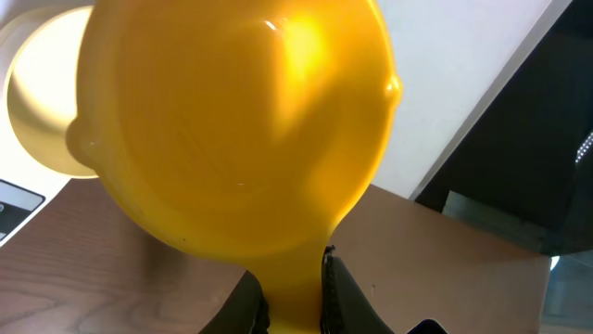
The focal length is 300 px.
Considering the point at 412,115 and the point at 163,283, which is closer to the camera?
the point at 163,283

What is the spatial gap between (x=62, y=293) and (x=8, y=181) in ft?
0.60

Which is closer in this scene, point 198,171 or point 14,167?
point 198,171

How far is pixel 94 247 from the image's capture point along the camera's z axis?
0.35m

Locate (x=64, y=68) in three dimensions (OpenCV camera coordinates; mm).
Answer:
(-166, -70, 211)

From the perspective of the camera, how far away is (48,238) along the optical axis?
0.977 ft

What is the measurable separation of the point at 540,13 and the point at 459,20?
92 mm

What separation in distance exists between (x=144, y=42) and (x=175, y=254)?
1.709ft

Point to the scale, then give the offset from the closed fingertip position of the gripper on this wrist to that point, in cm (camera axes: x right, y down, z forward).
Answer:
(14, 200), offset (-22.5, -0.7, 14.1)

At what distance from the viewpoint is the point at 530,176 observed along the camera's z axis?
68.9cm

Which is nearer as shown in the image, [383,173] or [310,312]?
[310,312]

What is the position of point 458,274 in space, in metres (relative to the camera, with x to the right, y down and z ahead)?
(0.465, 0.312, 0.874)

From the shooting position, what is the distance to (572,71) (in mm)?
440

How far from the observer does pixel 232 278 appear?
858mm

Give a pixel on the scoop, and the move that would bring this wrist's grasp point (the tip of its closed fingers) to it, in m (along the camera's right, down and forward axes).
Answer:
[240,130], offset (-0.015, -0.044, -0.011)

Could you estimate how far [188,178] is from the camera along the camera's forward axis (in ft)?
0.26

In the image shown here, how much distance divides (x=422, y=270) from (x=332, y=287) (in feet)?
3.04

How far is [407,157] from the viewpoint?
785mm

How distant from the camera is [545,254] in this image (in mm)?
884
